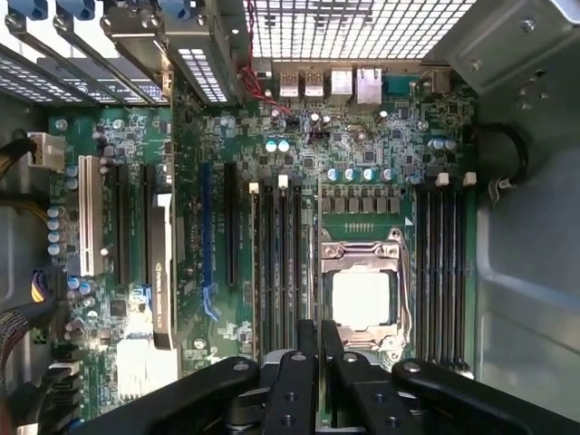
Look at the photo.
The estimated depth of the spot at pixel (550, 153) from the camera is 19.9 cm.
Of the spot at pixel (326, 238) and the spot at pixel (540, 80), the shallower in depth is the spot at pixel (540, 80).
The scene depth at the spot at pixel (111, 183) is 26.2 cm.
The z-distance from the camera to the spot at pixel (315, 156) is 26.9 cm.
The z-distance from the camera to the spot at pixel (124, 238) is 26.0 cm.
The depth of the spot at pixel (52, 217) is 25.8 cm.
The real-world distance between the spot at pixel (540, 80) and the spot at pixel (52, 217) is approximately 32.5 cm.
